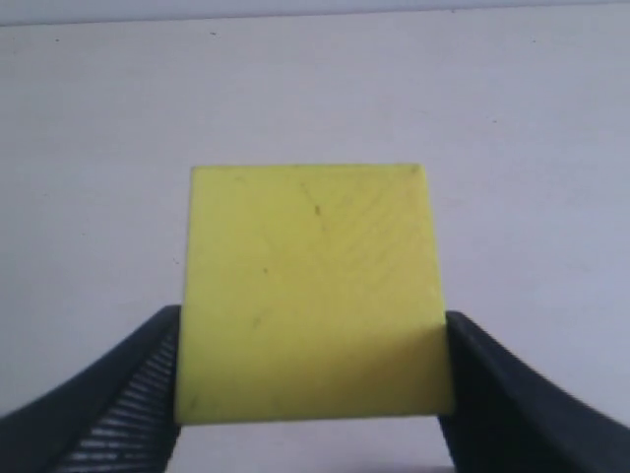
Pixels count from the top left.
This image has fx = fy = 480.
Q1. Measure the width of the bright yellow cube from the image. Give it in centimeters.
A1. 5.3 centimeters

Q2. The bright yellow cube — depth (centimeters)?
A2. 9.8 centimeters

